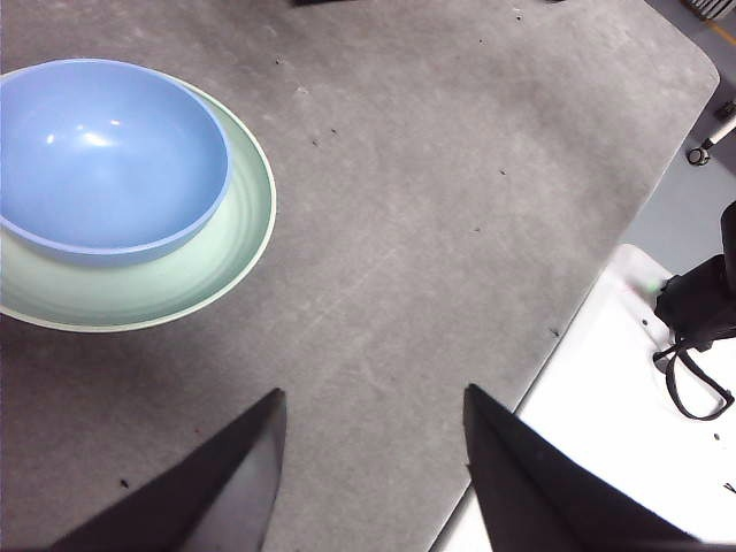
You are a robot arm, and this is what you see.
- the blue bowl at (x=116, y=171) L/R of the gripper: left
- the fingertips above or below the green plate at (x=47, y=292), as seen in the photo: below
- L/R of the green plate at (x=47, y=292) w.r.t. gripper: left
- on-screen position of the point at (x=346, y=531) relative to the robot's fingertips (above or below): below
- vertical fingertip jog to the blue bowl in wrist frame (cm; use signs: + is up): +1.9
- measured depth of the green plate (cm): 27.1
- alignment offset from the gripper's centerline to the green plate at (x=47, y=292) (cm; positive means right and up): -17.1, -3.2
